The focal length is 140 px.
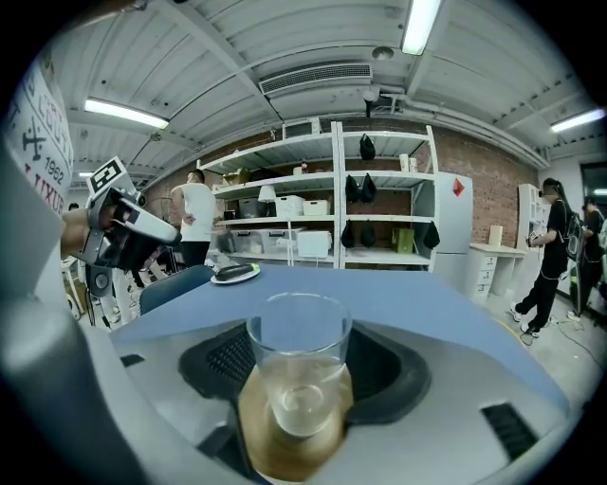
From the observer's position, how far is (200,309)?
288mm

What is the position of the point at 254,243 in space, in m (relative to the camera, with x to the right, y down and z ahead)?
(-0.557, -0.056, 1.624)

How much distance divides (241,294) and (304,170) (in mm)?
1460

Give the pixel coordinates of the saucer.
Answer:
(261, 444)

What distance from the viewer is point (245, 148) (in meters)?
2.054

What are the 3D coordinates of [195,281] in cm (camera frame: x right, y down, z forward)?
(-38.7, 12.0, 44.4)

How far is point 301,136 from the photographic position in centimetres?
126.5

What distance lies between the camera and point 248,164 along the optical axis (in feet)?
5.878

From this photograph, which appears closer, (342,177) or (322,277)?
(322,277)

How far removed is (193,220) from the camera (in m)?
1.233

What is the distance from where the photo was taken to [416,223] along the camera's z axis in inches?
57.28

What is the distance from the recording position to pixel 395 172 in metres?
1.103

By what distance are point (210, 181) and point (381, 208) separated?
9.828ft

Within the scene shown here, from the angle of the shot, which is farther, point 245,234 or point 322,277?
point 245,234

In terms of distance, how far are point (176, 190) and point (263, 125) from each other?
1632mm

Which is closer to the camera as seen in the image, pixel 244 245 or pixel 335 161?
pixel 335 161

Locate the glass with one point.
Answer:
[298, 365]

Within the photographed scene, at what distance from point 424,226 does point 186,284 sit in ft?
6.500

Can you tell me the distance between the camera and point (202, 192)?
51.35 inches
